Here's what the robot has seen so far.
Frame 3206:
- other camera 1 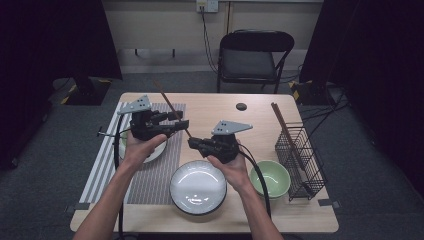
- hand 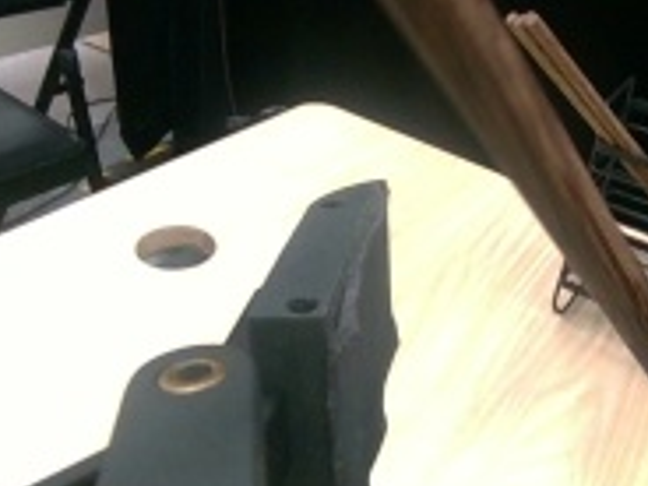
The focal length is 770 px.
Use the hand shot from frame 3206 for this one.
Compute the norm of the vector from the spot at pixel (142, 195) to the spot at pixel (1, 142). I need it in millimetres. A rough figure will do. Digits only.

585

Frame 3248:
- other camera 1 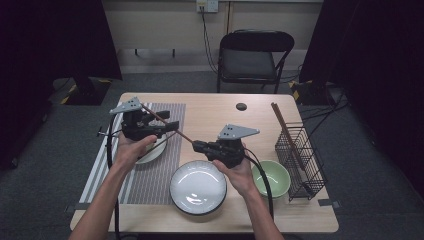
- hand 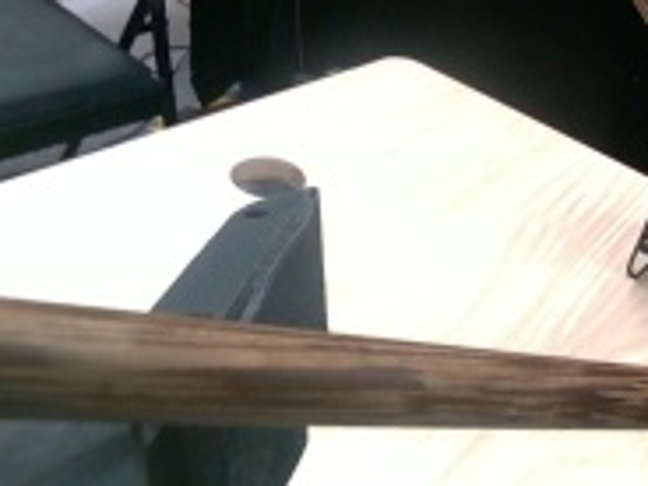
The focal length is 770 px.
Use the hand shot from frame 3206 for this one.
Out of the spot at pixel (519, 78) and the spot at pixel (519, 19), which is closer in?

spot at pixel (519, 78)

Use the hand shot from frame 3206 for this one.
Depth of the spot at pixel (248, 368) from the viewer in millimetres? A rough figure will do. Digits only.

72

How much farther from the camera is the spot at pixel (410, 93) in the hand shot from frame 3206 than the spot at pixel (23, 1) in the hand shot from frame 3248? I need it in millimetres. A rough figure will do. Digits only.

203

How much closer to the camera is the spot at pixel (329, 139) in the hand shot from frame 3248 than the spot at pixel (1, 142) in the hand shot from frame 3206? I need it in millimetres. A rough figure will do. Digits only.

495

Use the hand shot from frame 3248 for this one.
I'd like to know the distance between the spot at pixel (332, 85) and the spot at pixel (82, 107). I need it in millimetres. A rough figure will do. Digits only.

514

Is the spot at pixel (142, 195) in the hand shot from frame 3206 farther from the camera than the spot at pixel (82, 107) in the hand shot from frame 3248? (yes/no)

No.

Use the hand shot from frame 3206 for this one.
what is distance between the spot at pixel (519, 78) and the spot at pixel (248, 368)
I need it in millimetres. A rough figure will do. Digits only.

35

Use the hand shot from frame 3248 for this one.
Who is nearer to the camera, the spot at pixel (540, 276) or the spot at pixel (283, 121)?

spot at pixel (540, 276)

